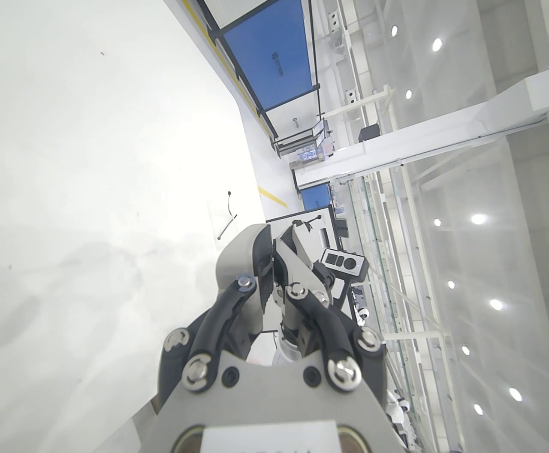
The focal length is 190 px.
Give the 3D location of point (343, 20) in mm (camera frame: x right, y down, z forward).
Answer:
(1379, -3900, 3543)

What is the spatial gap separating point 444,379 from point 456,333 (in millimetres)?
1093

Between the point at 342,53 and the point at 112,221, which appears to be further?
the point at 342,53

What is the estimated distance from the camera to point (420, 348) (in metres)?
3.941

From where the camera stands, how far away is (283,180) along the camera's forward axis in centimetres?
299.4

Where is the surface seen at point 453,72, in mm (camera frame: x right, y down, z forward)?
(2584, -2231, 2676)

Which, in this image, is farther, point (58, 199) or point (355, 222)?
point (355, 222)

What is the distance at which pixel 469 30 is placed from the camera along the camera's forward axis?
8.067ft

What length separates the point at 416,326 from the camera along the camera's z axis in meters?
3.947

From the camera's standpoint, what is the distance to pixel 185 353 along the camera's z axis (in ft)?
0.226

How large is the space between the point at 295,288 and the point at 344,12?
18.211 ft

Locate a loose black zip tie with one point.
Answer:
(226, 227)

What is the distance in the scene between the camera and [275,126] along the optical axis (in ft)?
8.507

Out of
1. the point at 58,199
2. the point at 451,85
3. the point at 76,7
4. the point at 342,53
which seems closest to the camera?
the point at 58,199

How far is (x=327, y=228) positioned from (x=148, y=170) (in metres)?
0.860

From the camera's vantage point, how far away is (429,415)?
12.616 feet

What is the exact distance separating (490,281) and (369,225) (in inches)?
76.29

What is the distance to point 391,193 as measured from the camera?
3989 mm
